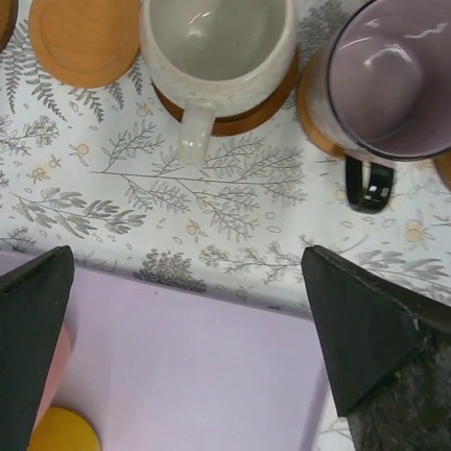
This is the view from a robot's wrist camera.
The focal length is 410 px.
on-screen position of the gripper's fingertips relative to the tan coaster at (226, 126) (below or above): Below.
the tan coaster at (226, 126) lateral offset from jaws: Right 2.7 cm.
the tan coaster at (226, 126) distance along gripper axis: 15.6 cm.
